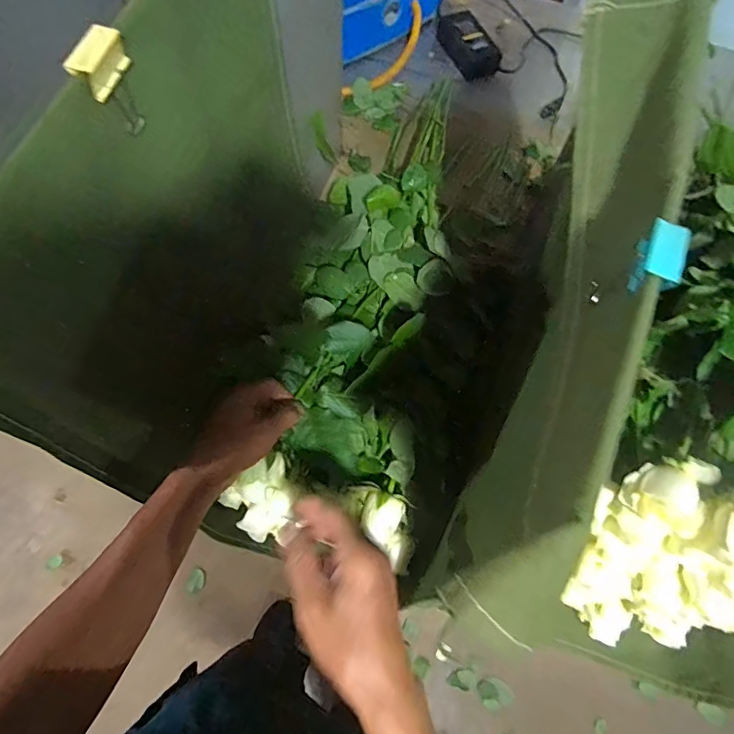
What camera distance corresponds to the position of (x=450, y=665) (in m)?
1.161

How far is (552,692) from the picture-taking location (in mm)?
1135

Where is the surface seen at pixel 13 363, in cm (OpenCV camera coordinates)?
(-22.3, -0.3, 30.9)

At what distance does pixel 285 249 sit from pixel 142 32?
0.289m

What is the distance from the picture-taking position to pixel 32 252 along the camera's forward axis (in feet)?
0.920

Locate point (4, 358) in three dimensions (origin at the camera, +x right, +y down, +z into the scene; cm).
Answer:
(-22.4, -0.6, 30.1)

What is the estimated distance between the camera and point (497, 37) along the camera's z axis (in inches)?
33.53

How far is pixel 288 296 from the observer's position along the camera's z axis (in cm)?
59.8

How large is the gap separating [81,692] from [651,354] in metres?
0.538

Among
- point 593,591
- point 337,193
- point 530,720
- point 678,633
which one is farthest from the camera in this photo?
point 530,720

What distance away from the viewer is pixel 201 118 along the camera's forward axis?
1.167 feet

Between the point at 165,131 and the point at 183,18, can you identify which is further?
the point at 165,131

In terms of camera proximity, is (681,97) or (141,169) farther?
(141,169)

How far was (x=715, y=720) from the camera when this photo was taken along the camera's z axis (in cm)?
112.1

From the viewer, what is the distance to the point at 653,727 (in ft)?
3.661

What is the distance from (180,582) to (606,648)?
3.144 ft

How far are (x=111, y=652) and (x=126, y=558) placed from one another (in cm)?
6.6

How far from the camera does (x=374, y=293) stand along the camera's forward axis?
587 millimetres

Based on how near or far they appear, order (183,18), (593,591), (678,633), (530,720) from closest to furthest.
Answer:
(183,18), (678,633), (593,591), (530,720)

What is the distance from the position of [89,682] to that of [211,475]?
6.31 inches

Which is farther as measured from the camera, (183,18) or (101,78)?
(183,18)

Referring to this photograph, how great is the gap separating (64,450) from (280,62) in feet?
1.241

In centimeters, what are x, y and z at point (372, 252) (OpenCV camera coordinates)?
(0.7, -14.0, 60.3)
